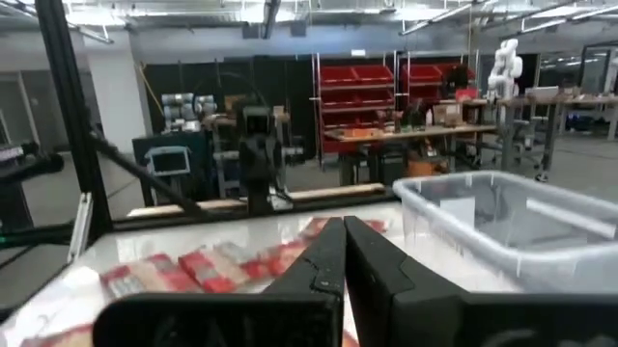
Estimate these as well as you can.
Which way and how far, horizontally and vertically, to line the fingers up with the bin near (535, 227) in metres? Tell me briefly. Shift 0.289 meters right and 0.155 meters down.
Estimate how much forward motion is left before the fingertips draw level with the bin near (535, 227). [metres] Tell me briefly. 0.264 meters forward.
